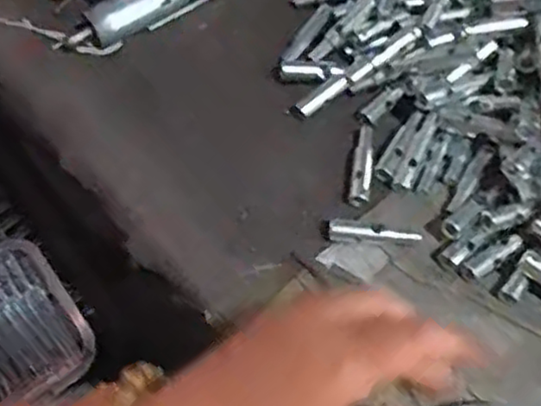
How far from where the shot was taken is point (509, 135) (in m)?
0.399

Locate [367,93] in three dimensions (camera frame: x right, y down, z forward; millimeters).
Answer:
(59, -66, 438)

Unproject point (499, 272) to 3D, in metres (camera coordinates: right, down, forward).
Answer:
(0.126, 0.039, 0.379)

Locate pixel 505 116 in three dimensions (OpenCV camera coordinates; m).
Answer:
(0.135, -0.048, 0.409)

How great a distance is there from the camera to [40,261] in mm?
732

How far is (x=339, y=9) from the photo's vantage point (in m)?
0.459

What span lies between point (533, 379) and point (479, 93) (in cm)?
16.9

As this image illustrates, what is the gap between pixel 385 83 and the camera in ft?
1.426

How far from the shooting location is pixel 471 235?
0.381 m

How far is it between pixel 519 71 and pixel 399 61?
2.71 inches

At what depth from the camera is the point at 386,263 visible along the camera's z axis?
384 millimetres

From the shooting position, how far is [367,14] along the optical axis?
1.470 feet

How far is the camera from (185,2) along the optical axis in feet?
1.543

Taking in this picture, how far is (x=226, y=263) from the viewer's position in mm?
393
